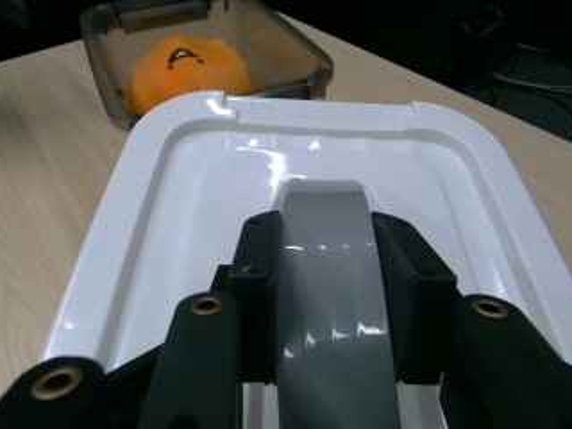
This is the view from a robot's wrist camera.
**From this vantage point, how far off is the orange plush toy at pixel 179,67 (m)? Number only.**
0.332

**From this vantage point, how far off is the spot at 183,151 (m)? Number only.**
0.167

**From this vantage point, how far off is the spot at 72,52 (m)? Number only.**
0.603

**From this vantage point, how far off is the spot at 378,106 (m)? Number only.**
0.184

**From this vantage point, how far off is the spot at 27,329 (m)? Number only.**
0.282

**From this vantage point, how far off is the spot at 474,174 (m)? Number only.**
0.168

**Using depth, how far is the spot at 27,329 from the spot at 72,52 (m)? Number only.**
0.488

